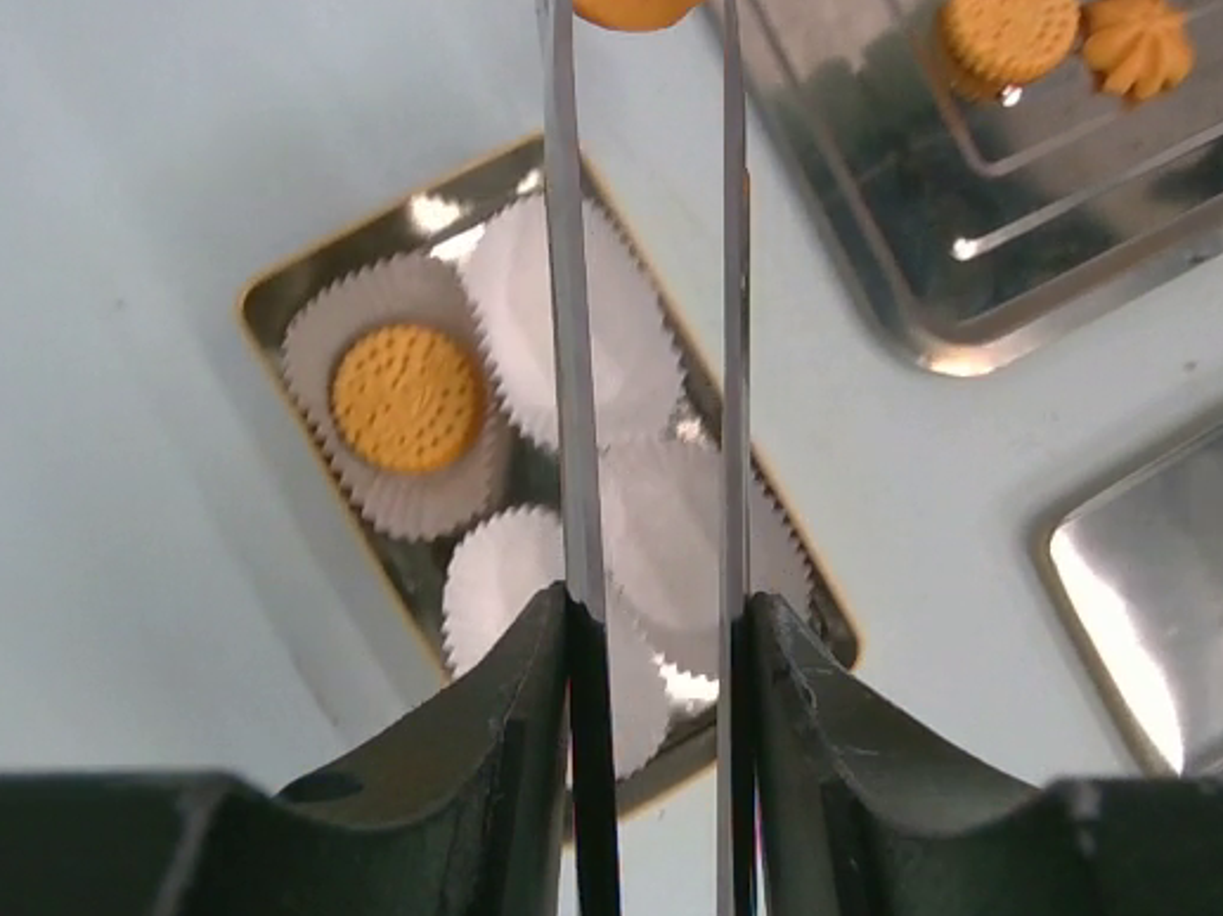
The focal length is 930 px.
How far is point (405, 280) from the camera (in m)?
0.298
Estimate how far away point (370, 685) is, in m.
0.310
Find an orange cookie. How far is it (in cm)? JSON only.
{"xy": [408, 386], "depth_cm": 30.2}
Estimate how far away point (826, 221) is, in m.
0.326
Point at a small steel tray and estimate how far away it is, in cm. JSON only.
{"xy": [438, 221], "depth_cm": 29.2}
